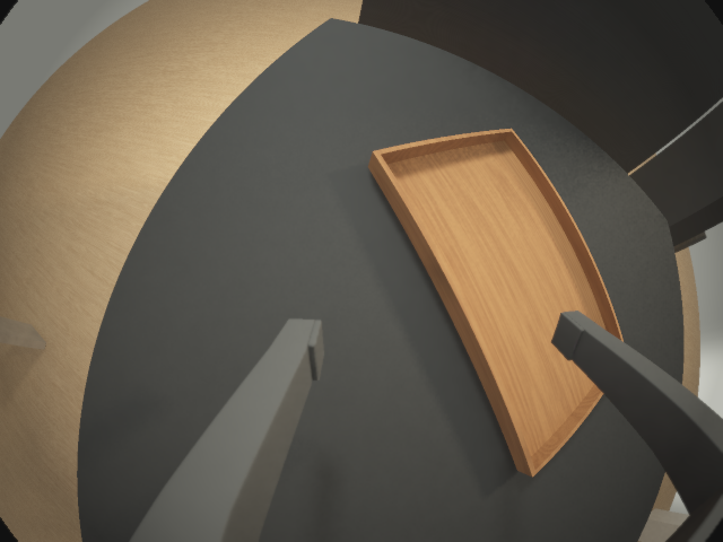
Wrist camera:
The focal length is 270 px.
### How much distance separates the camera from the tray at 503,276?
about 7.0 inches

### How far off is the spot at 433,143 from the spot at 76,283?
about 55.0 inches

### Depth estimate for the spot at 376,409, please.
about 5.6 inches

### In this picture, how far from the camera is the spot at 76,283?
about 27.9 inches

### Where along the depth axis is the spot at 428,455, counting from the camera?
about 5.4 inches

